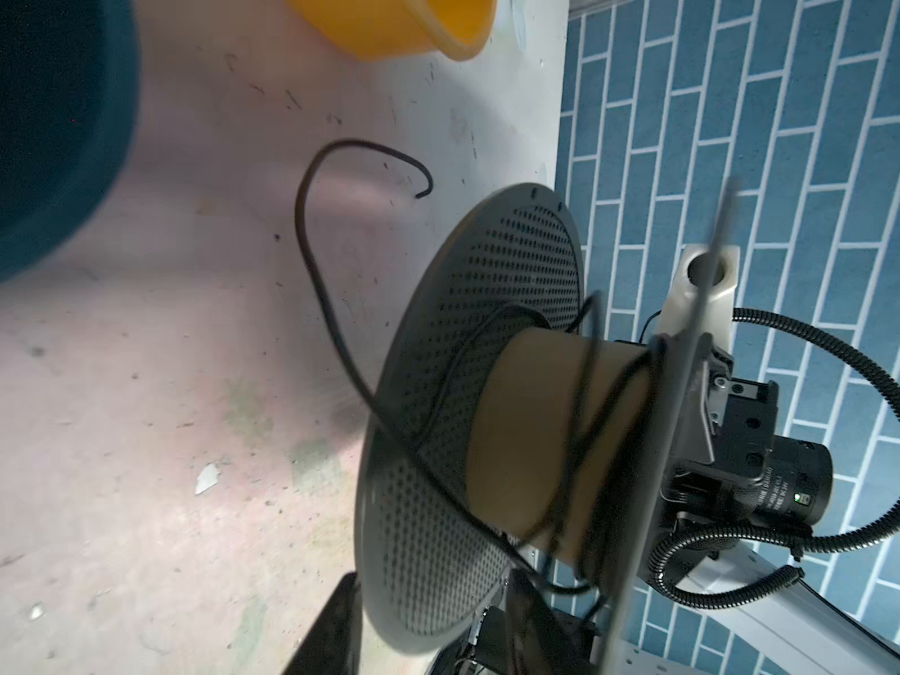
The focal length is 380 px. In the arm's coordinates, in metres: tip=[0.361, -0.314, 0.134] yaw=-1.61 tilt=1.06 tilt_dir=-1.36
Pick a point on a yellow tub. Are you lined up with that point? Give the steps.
Yellow tub: at (380, 29)
Where the gripper would land if lowered vertically: (165, 467)
Offset right in the picture ≈ 0.089 m
Offset up in the picture ≈ 0.165 m
Picture right, in the arm's axes = (cos(yaw), sin(yaw)) = (cos(-1.61), sin(-1.61)) = (-0.039, -0.999)
Picture up, in the arm's axes = (-sin(yaw), cos(yaw)) = (0.999, -0.039)
Move = offset right × picture right + offset up × picture up = 0.089 × (-0.039, -0.999) + 0.165 × (0.999, -0.039) = (0.161, -0.095) m
New position = tip + move = (0.361, -0.314) + (0.161, -0.095) = (0.522, -0.409) m
Distance to move = √(0.161² + (-0.095)²) = 0.187 m
Lined up (within 0.02 m)? 0.187 ≥ 0.02, so no
